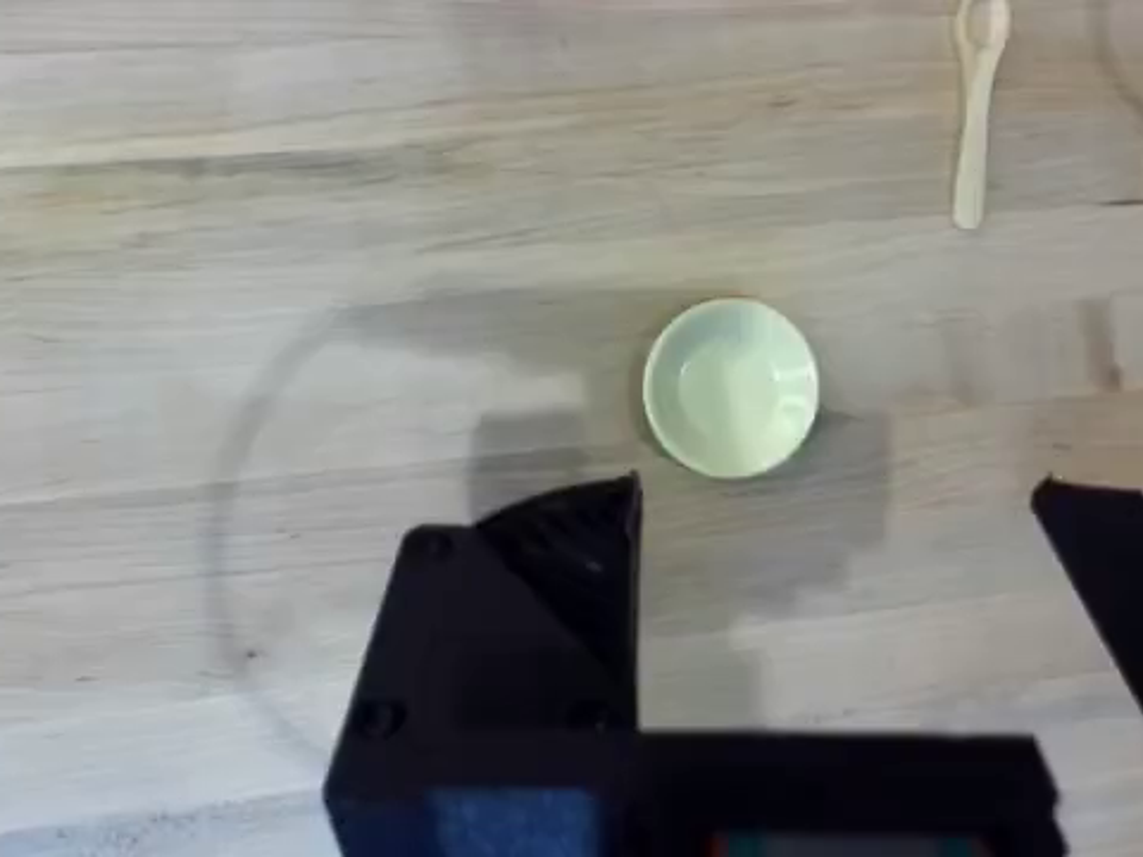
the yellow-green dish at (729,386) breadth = 8.1 cm
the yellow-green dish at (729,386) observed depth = 39.3 cm
